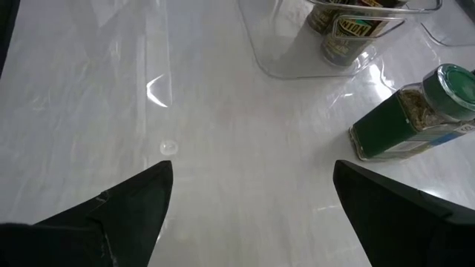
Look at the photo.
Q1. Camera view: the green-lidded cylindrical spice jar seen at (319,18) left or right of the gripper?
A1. right

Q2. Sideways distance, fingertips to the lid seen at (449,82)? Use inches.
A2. right by 5.8in

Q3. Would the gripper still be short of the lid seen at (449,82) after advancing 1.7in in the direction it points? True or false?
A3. true

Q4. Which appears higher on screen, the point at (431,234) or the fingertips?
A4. the fingertips

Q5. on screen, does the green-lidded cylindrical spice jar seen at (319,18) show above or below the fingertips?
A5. above

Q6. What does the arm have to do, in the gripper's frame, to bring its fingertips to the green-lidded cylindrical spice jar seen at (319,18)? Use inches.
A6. right by 4.0in, then up by 3.4in, then forward by 10.2in

